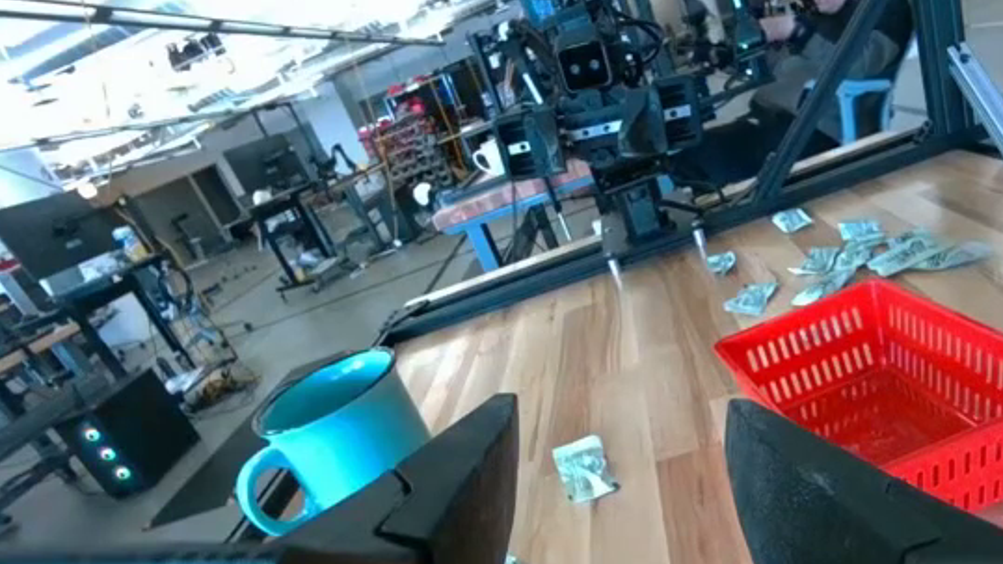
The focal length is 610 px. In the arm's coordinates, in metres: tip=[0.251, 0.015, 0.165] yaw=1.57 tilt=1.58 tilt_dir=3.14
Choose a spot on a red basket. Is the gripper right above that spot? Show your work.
Red basket: pixel (922, 391)
Going straight down, the gripper lands: below the picture
Offset right in the picture ≈ 0.138 m
Offset up in the picture ≈ 0.214 m
Picture right, in the arm's axes = (cos(yaw), sin(yaw)) = (cos(1.57), sin(1.57)) = (0.001, 1.000)
Picture up, in the arm's axes = (-sin(yaw), cos(yaw)) = (-1.000, 0.001)
Move = offset right · picture right + offset up · picture up = 0.138 · (0.001, 1.000) + 0.214 · (-1.000, 0.001) = (-0.214, 0.138) m
Target = tip + move = (0.251, 0.015) + (-0.214, 0.138) = (0.037, 0.153) m
Distance to move = √((-0.214)² + 0.138²) = 0.255 m
Lined up (within 0.02 m)? 0.255 ≥ 0.02, so no
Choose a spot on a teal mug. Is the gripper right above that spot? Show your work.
Teal mug: pixel (343, 429)
Going straight down, the gripper lands: below the picture
Offset right in the picture ≈ -0.214 m
Offset up in the picture ≈ 0.266 m
Picture right, in the arm's axes = (cos(yaw), sin(yaw)) = (cos(1.57), sin(1.57)) = (0.001, 1.000)
Picture up, in the arm's axes = (-sin(yaw), cos(yaw)) = (-1.000, 0.001)
Move = offset right · picture right + offset up · picture up = -0.214 · (0.001, 1.000) + 0.266 · (-1.000, 0.001) = (-0.266, -0.214) m
Target = tip + move = (0.251, 0.015) + (-0.266, -0.214) = (-0.015, -0.199) m
Distance to move = √((-0.266)² + (-0.214)²) = 0.341 m
Lined up (within 0.02 m)? 0.341 ≥ 0.02, so no
